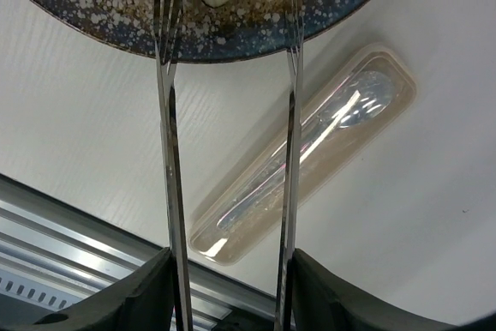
Input: Compute the distance between the fingertips and the plate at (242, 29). (in cm) Round it. Reply in plain English.
Output: From the fingertips, the distance to the plate comes to 13 cm.
